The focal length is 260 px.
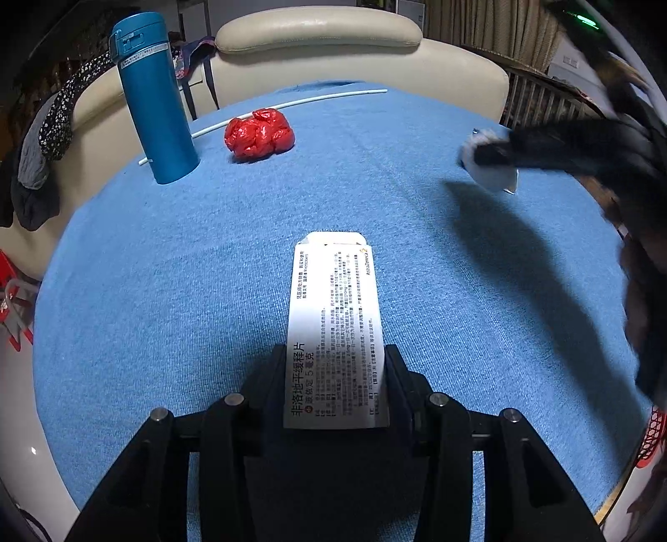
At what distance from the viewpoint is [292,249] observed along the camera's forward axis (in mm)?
174

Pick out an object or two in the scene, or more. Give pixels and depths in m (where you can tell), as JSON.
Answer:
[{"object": "crumpled red wrapper", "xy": [259, 133], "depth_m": 0.231}, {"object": "white straw", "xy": [292, 103], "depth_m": 0.400}, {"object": "tall blue flask", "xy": [152, 96]}, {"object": "white medicine box", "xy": [335, 317], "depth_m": 0.123}, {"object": "blue tablecloth", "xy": [166, 271], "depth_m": 0.165}]

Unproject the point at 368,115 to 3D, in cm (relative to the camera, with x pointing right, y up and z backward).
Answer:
(5.9, 28.3, -35.4)

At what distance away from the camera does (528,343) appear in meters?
0.128

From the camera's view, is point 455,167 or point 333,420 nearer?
point 333,420

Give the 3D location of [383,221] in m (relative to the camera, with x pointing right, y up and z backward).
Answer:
(0.039, 0.050, -0.191)

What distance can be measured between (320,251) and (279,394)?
8.1 centimetres

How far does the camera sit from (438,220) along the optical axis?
0.193 metres

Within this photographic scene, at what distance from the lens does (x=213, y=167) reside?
0.256 m

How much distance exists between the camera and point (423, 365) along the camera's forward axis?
0.126 m

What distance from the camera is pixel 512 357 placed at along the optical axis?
4.86 inches

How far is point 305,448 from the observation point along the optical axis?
0.335 feet

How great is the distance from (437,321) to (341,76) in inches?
26.01

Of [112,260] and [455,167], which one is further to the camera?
[455,167]

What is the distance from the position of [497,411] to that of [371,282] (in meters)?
0.103

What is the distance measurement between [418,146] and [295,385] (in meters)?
0.311

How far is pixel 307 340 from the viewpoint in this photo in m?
0.117

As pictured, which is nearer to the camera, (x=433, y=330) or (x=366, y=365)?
(x=366, y=365)
